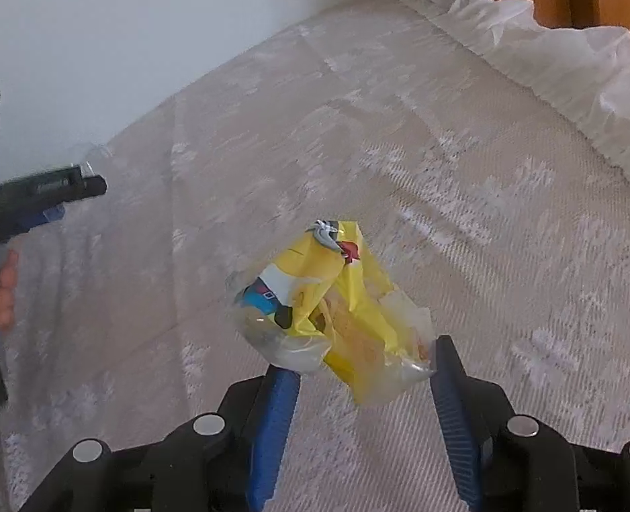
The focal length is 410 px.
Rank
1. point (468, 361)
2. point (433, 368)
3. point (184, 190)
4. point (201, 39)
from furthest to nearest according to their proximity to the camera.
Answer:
point (201, 39)
point (184, 190)
point (468, 361)
point (433, 368)

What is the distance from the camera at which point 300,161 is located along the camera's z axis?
0.290 metres

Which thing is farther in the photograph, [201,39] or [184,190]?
[201,39]

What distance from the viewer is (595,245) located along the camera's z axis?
0.184 metres

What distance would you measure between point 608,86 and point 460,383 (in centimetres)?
23.6

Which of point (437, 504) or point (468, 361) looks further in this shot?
point (468, 361)

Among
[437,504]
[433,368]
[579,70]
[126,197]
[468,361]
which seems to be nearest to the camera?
[433,368]

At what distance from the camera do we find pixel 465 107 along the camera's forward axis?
0.262 m

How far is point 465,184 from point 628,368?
140 millimetres

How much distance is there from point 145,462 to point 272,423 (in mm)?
29

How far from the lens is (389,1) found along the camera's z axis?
378 millimetres

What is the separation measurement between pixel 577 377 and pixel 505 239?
8.4cm

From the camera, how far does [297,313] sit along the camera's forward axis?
113 millimetres

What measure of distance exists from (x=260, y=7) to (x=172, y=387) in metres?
0.378

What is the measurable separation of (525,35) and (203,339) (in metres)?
0.322

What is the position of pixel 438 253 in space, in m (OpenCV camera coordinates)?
(0.067, -0.001, 0.219)

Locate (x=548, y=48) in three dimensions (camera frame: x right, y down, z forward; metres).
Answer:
(0.166, -0.152, 0.238)

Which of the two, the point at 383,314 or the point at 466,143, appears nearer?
the point at 383,314

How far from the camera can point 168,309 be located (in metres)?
0.269

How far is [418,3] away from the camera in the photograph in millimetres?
351

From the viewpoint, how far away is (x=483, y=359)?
0.184m

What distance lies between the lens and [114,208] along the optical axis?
354mm

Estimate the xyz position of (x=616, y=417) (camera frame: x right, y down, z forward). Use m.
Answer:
(0.138, 0.078, 0.144)
